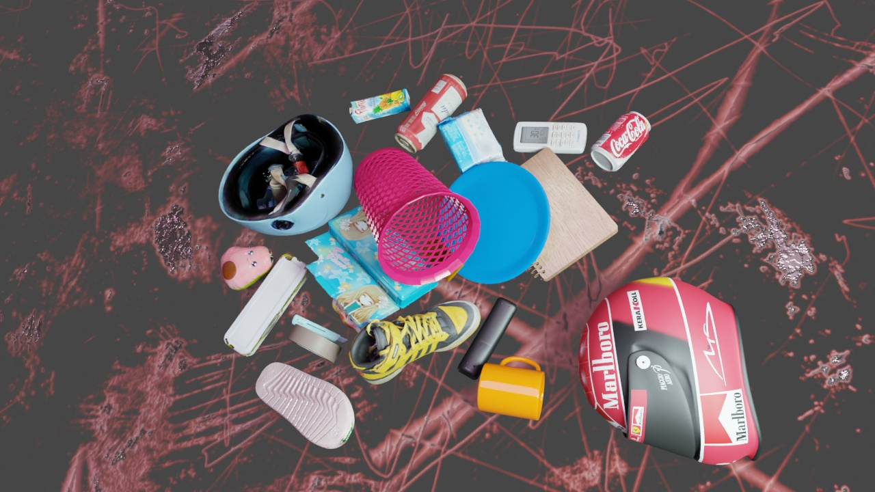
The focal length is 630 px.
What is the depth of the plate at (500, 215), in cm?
114.1
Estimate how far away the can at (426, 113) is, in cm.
126.4
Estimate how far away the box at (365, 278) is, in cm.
115.0
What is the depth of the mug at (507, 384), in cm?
102.7
